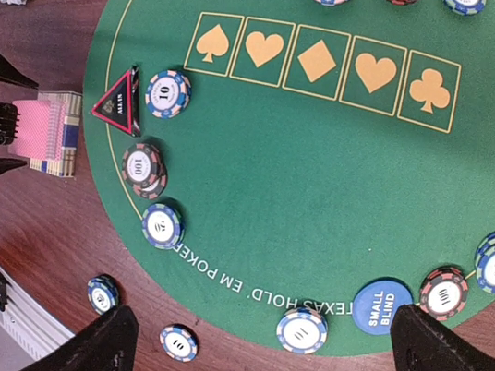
Would a rightward sideways sweep of the gripper, in the camera's view, be the direction that could clip the blue disc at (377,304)?
=> Yes.
If I draw an arrow from the gripper to the blue disc, does it point right or left?
=> Right.
